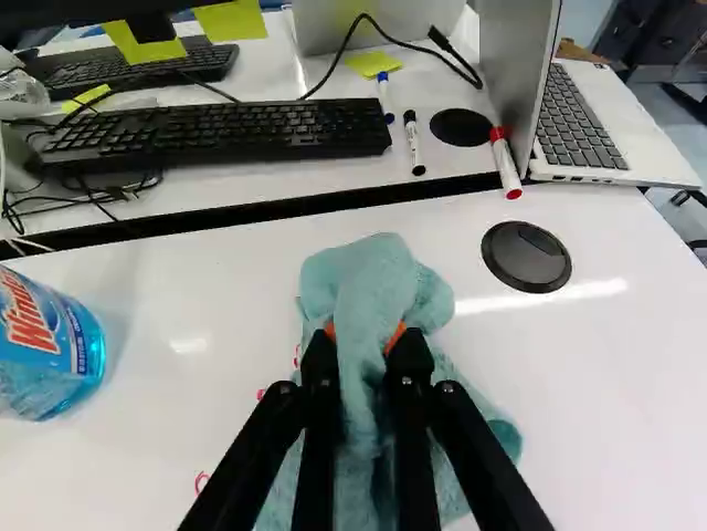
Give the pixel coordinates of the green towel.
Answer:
[369, 271]

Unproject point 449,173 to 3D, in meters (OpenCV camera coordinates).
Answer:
(0.110, -0.131, 0.337)

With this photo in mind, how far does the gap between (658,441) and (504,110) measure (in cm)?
38.4

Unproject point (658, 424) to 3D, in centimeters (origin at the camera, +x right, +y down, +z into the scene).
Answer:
(23.8, 11.9, 20.1)

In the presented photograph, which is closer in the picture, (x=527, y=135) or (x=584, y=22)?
(x=527, y=135)

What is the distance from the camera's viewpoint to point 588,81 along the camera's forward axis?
0.421 m

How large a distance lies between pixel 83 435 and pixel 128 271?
151mm

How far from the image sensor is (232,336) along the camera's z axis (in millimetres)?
239

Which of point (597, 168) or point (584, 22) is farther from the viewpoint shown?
point (584, 22)

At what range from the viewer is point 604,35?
1566mm

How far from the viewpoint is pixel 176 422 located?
20.5cm

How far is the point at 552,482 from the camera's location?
18.5cm

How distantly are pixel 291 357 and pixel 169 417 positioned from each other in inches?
4.03

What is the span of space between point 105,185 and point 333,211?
10.90 inches

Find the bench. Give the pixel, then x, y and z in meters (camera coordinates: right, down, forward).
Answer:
[597,387], at (0.195, 0.093, 0.216)

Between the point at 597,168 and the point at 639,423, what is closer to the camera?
the point at 639,423

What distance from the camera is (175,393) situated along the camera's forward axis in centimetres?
21.6

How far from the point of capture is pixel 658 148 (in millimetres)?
339

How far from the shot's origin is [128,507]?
178 mm
